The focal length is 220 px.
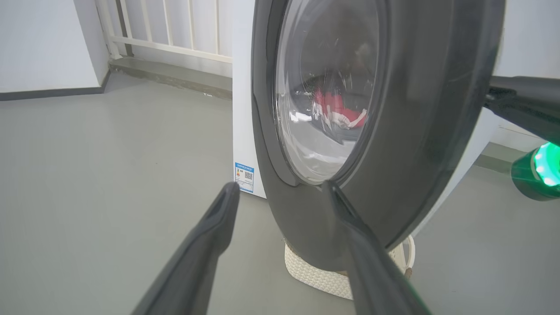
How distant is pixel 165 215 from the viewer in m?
0.650

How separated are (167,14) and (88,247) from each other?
44.50 inches

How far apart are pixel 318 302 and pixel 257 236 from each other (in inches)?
9.20

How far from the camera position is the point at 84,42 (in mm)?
1052

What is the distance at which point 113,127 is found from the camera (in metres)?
1.015

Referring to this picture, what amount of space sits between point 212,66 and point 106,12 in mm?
637

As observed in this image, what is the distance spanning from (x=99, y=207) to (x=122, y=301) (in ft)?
1.082

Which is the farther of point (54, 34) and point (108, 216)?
point (54, 34)

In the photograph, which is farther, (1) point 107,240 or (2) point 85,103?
(2) point 85,103

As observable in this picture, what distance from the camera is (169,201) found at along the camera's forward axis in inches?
27.42

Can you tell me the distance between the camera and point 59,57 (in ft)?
3.512

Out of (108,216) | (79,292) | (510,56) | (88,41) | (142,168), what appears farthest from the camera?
(88,41)

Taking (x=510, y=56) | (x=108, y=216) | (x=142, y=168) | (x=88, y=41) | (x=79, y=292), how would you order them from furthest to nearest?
(x=88, y=41) → (x=142, y=168) → (x=108, y=216) → (x=79, y=292) → (x=510, y=56)

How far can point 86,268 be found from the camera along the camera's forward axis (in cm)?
49.5

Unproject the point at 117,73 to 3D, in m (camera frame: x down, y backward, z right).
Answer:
(-0.567, -1.484, -1.158)

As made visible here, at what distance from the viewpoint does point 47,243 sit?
531 millimetres

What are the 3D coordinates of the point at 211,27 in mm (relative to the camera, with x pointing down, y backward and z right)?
(-648, -1088, -352)

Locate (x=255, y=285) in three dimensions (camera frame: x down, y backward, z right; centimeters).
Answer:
(32.4, -51.3, -5.8)

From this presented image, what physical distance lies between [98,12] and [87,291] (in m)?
1.422

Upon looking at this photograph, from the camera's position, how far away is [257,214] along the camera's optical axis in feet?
2.276

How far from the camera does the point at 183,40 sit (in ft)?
3.803

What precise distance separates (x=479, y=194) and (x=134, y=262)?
51.19 inches

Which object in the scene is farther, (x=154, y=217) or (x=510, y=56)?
(x=154, y=217)
